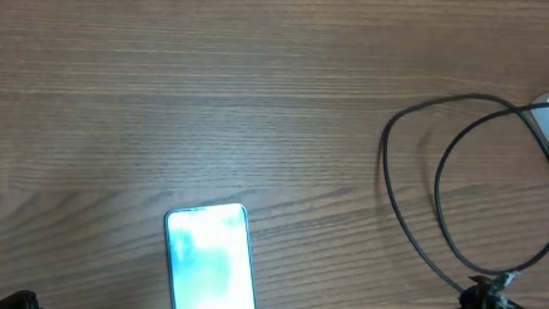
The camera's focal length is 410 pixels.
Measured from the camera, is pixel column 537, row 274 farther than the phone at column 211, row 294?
yes
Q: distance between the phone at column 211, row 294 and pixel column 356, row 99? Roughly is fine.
About 10 inches, straight-line.
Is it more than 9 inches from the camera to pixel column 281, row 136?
yes
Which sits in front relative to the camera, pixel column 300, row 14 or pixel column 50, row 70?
Pixel column 50, row 70 is closer.
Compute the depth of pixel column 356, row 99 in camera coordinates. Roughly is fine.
18 inches or so.
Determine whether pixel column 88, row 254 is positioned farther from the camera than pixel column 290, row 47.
no
